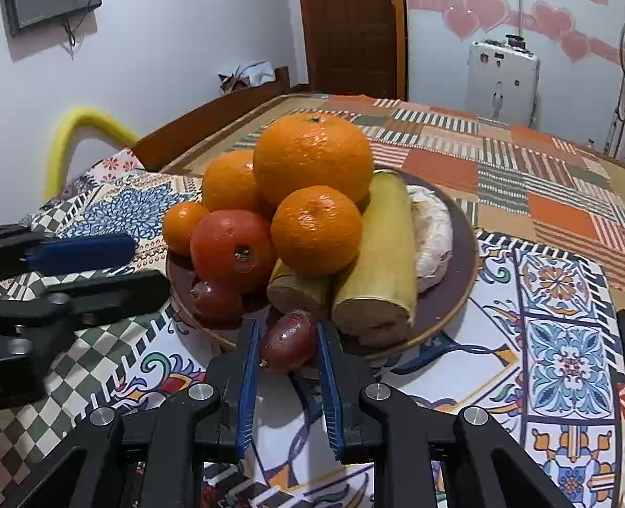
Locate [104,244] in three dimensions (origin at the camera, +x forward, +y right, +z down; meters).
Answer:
(0.137, -0.102, -0.005)

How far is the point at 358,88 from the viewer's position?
96.17 inches

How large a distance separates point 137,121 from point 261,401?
154.2 centimetres

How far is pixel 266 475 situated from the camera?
0.111m

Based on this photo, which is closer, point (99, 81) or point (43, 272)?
point (43, 272)

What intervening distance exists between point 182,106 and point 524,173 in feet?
5.253

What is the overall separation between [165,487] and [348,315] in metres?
0.094

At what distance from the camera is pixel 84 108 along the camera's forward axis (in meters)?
0.984

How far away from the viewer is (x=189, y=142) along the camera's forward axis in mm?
856

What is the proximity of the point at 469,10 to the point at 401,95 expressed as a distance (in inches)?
29.33

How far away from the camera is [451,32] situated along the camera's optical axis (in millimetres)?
1436

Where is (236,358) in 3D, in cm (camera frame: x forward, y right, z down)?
(9.3, -2.3, 3.2)

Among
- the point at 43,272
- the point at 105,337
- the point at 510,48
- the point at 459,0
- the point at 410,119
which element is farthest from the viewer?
the point at 459,0

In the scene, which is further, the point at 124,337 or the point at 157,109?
the point at 157,109

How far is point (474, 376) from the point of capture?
142mm

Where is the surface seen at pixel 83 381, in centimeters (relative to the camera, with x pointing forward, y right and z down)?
(14.1, -13.0, 7.5)

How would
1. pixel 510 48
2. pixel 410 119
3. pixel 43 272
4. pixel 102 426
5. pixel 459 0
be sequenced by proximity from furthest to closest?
pixel 459 0 > pixel 510 48 > pixel 410 119 > pixel 43 272 > pixel 102 426

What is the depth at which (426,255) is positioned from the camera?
162 mm

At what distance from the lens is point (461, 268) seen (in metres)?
0.166

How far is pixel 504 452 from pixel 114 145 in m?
1.548

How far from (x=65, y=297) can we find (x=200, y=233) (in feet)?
0.272

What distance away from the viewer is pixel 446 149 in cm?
77.7
